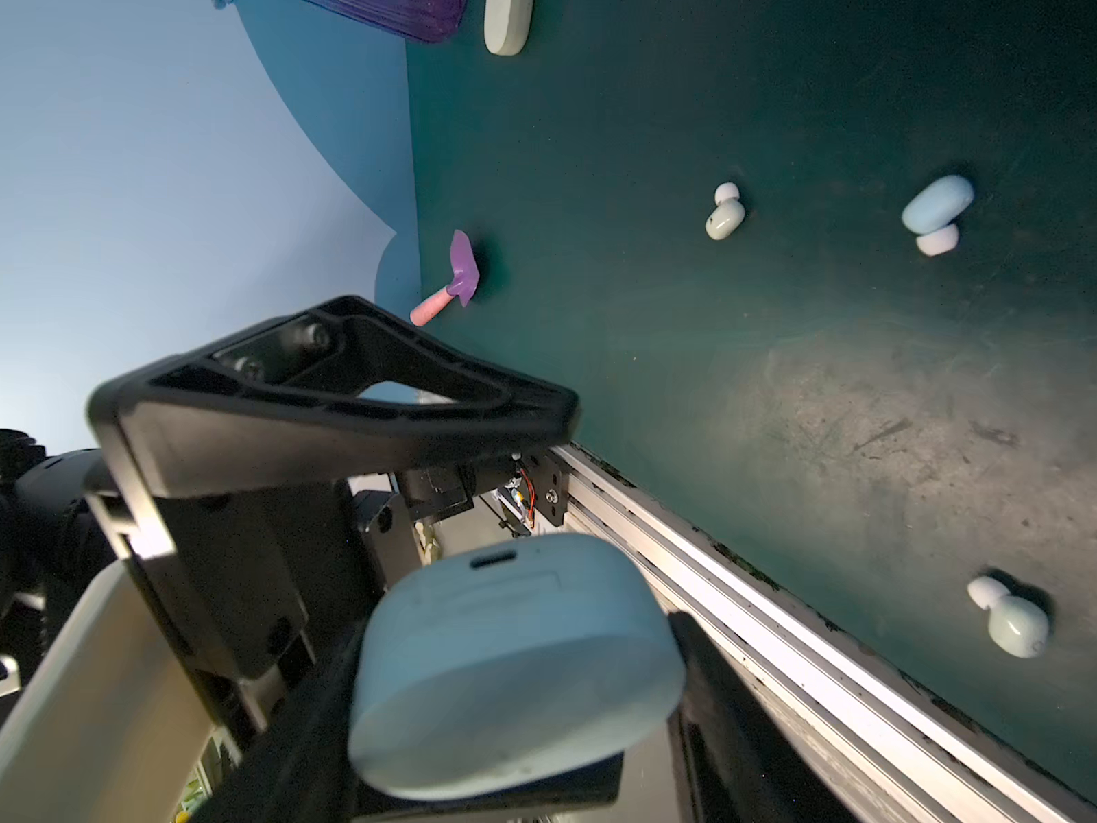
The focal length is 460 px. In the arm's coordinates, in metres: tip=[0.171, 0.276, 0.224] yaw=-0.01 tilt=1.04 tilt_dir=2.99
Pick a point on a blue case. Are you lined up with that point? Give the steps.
Blue case: pixel (522, 627)
Going straight down, the gripper lands at: (944, 424)
Error right in the image: about 0.014 m (measured parallel to the ground, though from here the point appears left of the landing spot)
Error up in the image: about 0.022 m (measured parallel to the ground, though from here the point appears below the landing spot)
Image right, in the arm's axes = (cos(yaw), sin(yaw)) = (cos(-0.01), sin(-0.01)) = (1.000, -0.010)
Image up, in the arm's axes = (-sin(yaw), cos(yaw)) = (0.010, 1.000)
Move = error right * image right + error up * image up = 0.014 * (1.000, -0.010) + 0.022 * (0.010, 1.000) = (0.014, 0.022) m
Target = tip + move = (0.171, 0.276) + (0.014, 0.022) = (0.185, 0.298) m
Length of the move = sqrt(0.014^2 + 0.022^2) = 0.026 m
Lined up (within 0.02 m)? 0.026 >= 0.02, so no
